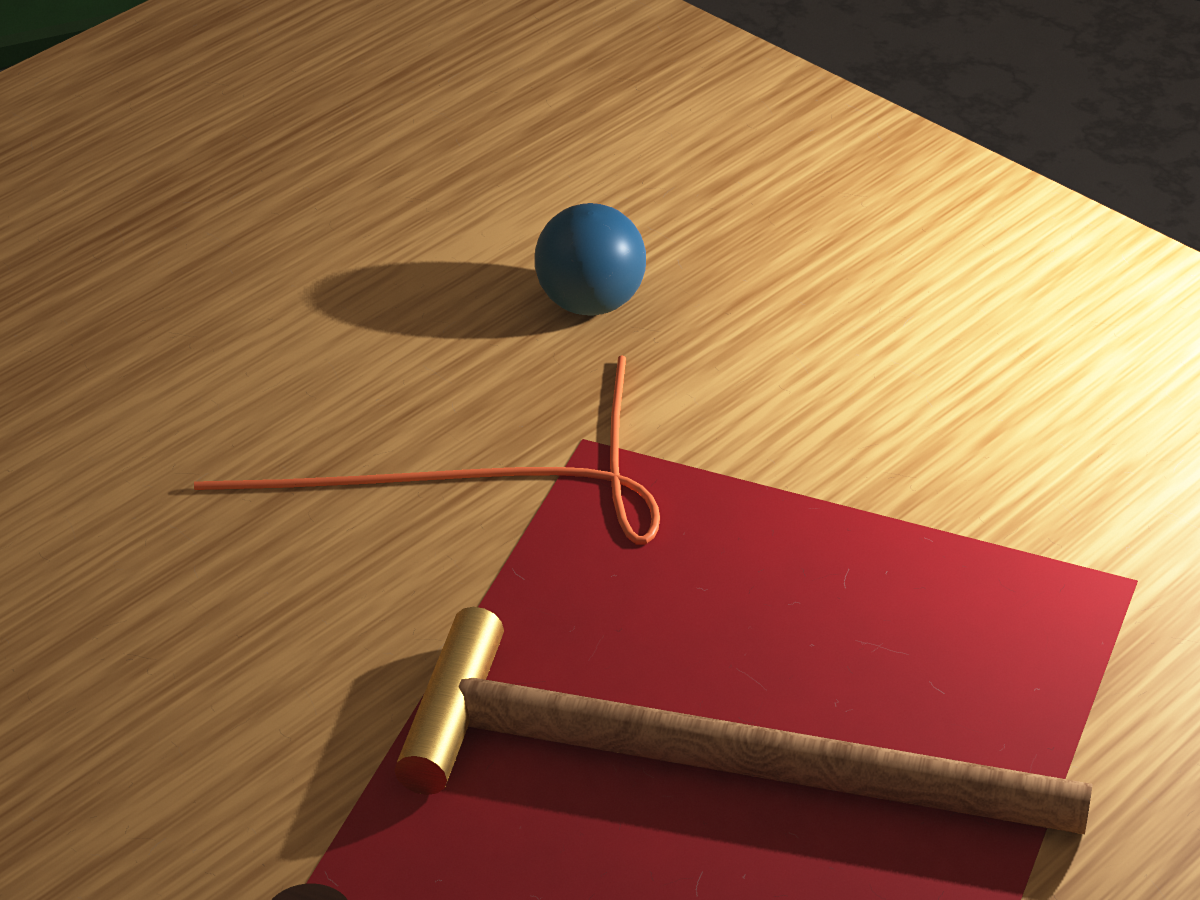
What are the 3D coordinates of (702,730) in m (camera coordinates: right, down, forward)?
(0.051, 0.139, 1.428)

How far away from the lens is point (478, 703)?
144.6cm

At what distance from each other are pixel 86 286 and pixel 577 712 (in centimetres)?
48.9

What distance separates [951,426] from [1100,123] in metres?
1.445

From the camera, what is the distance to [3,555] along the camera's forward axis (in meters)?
1.562

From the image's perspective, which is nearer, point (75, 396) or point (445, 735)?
point (445, 735)

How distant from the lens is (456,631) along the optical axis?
1.482m

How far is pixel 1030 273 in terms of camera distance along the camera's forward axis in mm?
1767

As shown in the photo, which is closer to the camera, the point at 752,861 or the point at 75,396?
the point at 752,861

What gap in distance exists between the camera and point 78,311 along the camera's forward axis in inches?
68.12

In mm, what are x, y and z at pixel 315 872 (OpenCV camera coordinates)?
(-137, 203, 1388)

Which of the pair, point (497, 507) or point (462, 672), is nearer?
point (462, 672)

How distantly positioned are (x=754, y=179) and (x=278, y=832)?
61.8 cm

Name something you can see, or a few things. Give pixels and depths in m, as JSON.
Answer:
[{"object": "hammer", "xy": [704, 743], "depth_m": 1.426}]

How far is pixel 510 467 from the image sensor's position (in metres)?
1.614

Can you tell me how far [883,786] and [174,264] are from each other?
23.72 inches

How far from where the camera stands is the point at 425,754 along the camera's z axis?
141.3cm

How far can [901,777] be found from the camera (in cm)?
140.9
